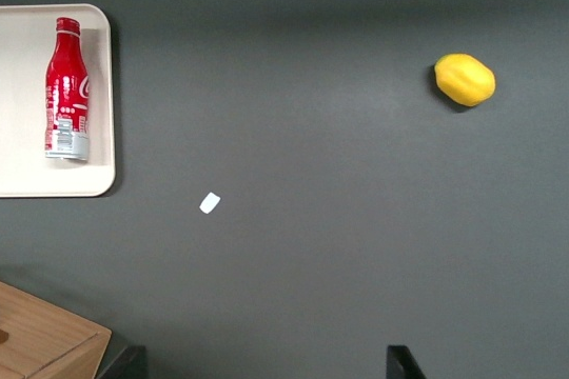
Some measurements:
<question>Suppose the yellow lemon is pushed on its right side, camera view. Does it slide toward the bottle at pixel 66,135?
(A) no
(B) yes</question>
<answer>B</answer>
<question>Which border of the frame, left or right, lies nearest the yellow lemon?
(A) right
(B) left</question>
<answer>A</answer>
